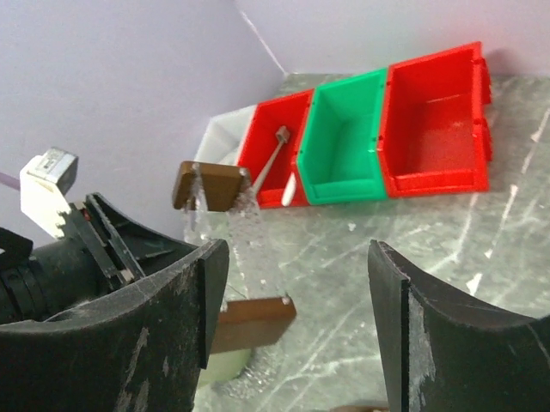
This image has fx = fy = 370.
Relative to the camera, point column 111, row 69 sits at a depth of 60.1 centimeters.
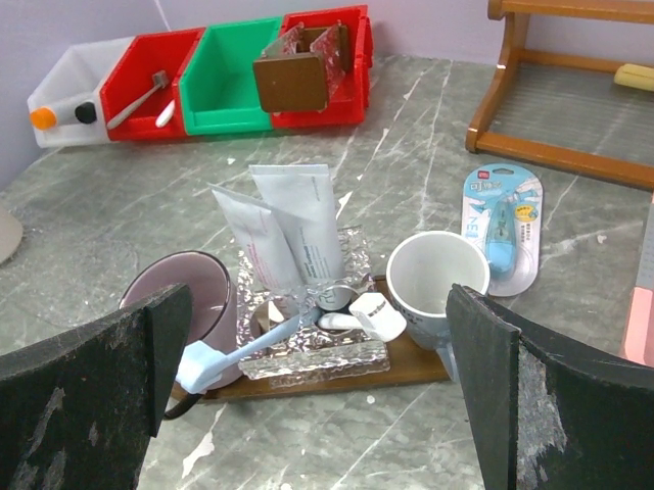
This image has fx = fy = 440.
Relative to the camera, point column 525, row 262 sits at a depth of 41.0 centimeters.
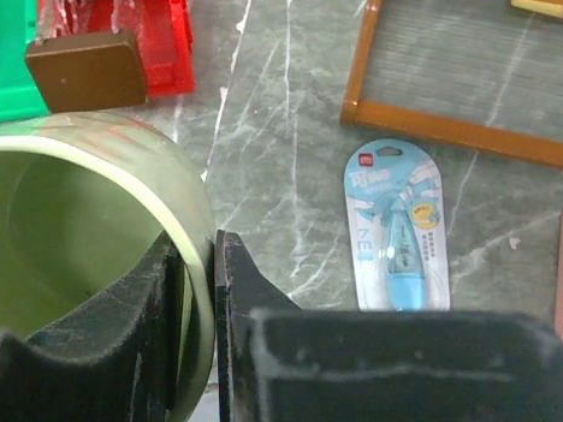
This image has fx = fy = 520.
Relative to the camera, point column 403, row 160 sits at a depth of 45.6 centimeters.
